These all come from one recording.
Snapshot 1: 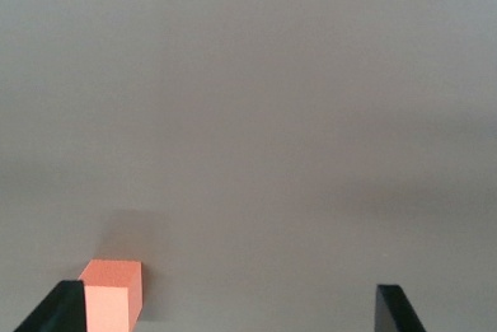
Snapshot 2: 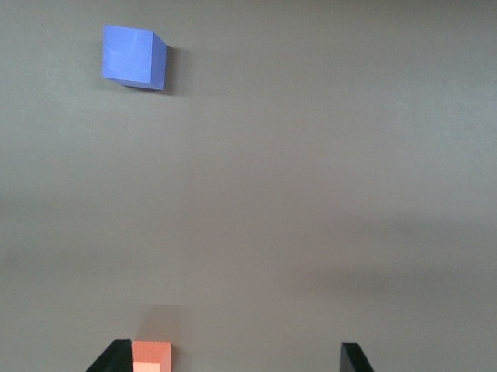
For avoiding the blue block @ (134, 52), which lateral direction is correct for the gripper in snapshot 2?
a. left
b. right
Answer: b
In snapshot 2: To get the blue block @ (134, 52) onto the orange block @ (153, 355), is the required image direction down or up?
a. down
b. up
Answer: a
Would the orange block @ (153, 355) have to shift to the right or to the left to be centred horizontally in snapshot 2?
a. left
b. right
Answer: b
